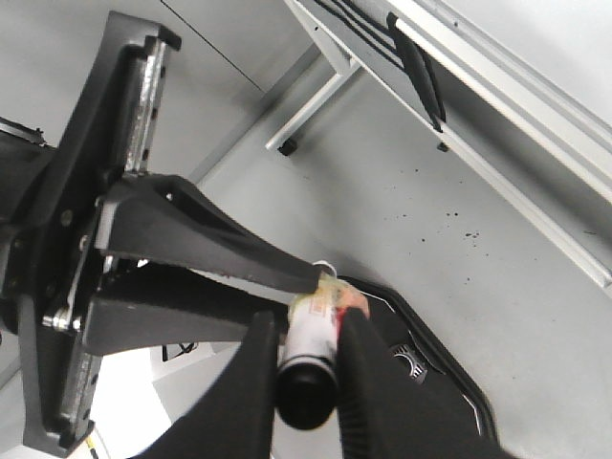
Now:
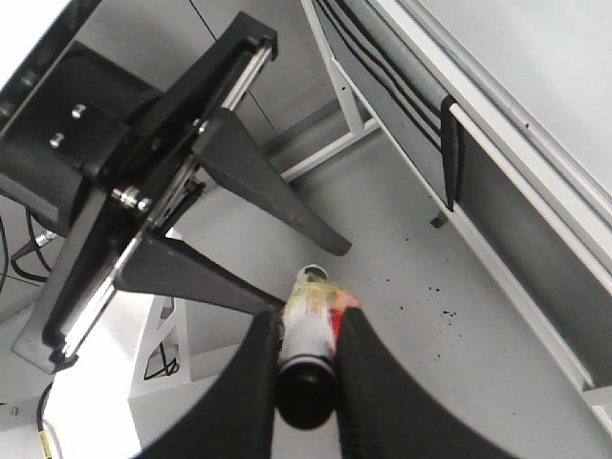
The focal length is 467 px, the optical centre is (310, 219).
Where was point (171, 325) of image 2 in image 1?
hidden
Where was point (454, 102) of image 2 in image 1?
[397, 17]
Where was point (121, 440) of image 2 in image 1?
[153, 421]
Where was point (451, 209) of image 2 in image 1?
[440, 130]
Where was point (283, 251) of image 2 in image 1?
[297, 209]
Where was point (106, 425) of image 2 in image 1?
[136, 409]
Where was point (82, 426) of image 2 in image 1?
[116, 415]
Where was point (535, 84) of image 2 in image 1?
out of view
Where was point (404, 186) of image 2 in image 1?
[403, 117]
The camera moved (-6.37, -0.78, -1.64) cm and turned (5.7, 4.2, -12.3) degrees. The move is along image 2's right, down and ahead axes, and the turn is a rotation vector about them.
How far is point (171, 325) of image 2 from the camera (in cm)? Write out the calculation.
Same point in image 1: hidden, so can't triangulate
Estimated depth ≈ 58.1 cm
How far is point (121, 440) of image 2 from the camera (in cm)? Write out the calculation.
Same point in image 1: (153, 421)
Lens distortion: small
With the camera's turn undone = (153, 421) rotated by (-5.7, -4.2, 12.3) degrees = (57, 440)
Disparity in x = 57 − 121 = -64 px
Pixels from centre = 57 − 310 = -253 px
Depth = (focal length × move right − pixels from centre × move ahead) ÷ disparity = (467 × (-6.37) − (-253) × (-1.64)) ÷ (-64) = (-2974.79 − 414.92) ÷ (-64) = -3389.71 ÷ (-64) = 53.0 cm
